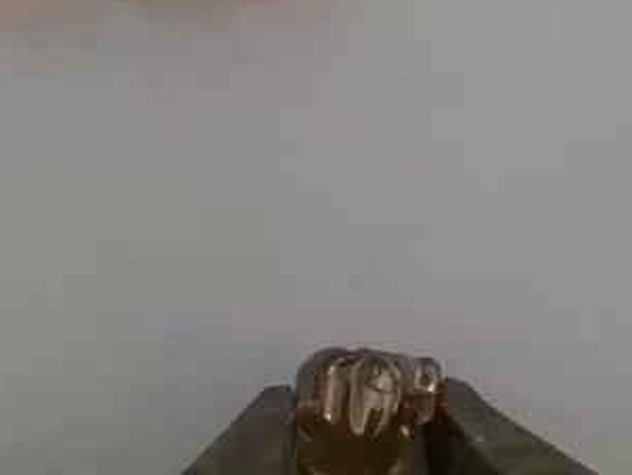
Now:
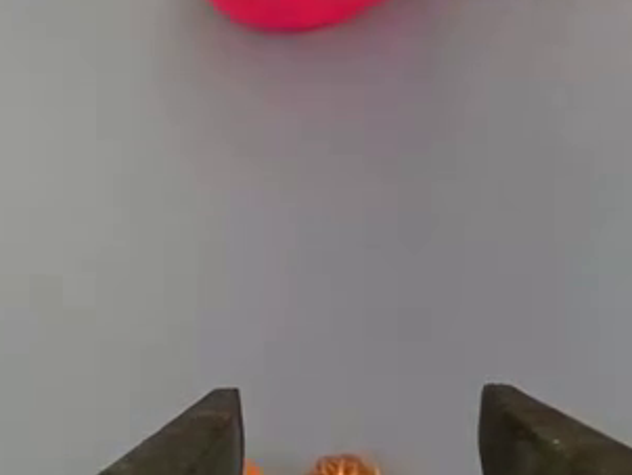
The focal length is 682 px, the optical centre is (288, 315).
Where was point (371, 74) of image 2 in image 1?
out of view
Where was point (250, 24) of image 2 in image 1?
out of view
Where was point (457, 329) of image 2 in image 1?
out of view
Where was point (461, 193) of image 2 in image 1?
out of view
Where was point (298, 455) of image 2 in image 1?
out of view
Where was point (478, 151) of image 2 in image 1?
out of view
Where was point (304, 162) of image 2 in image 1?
out of view
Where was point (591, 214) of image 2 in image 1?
out of view
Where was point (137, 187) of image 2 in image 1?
out of view
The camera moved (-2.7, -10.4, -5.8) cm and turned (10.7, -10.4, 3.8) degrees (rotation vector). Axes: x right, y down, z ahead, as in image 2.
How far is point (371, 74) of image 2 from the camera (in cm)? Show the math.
Same point in image 1: out of view, so can't triangulate
Estimated depth ≈ 28.2 cm
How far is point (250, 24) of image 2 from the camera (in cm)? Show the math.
Same point in image 1: out of view, so can't triangulate
Estimated depth ≈ 30.4 cm
